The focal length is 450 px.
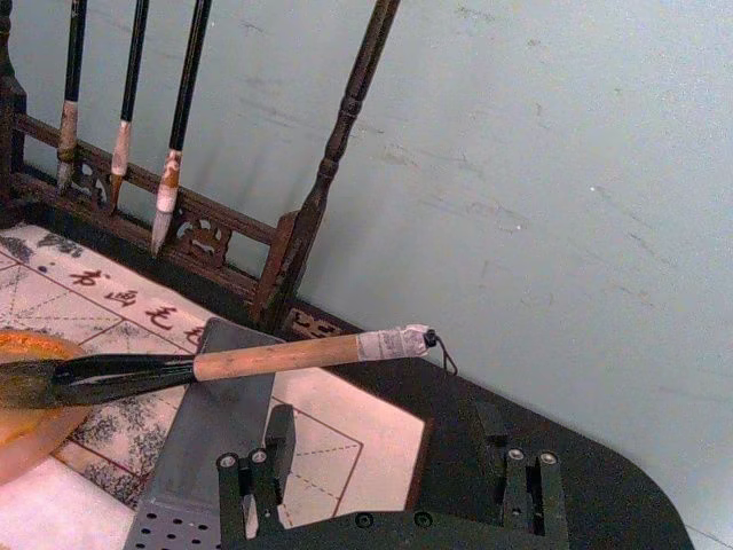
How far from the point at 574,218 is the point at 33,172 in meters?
0.48

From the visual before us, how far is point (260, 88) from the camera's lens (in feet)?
1.33

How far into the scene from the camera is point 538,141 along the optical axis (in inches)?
13.98

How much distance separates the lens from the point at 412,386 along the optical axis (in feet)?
1.31

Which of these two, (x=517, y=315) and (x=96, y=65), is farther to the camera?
(x=96, y=65)

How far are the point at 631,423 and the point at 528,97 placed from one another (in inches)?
12.19

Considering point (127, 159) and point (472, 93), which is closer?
point (127, 159)

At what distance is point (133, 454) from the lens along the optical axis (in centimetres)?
25.1

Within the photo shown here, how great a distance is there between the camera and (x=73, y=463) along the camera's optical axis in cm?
23.5

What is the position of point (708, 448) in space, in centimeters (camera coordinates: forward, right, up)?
(40.6, 31.3, -15.7)

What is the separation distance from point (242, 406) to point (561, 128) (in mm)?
305

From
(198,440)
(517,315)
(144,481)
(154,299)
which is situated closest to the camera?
(198,440)

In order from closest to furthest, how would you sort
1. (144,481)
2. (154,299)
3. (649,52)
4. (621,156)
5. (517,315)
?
(144,481), (649,52), (621,156), (154,299), (517,315)

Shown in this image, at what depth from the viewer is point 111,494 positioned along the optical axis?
22.8cm

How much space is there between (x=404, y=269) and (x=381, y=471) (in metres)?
0.19

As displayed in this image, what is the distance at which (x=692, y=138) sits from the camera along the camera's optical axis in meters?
0.33

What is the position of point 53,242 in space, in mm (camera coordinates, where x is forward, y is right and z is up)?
(392, -272, 29)

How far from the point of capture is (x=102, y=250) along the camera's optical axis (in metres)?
0.41

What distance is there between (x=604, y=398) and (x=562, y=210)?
18.4 cm

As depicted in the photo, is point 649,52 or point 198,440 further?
point 649,52

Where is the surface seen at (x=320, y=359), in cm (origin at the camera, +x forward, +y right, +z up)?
(21.0, -2.0, -3.9)

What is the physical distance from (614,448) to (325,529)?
1.388 ft

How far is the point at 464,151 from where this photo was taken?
37.4 cm
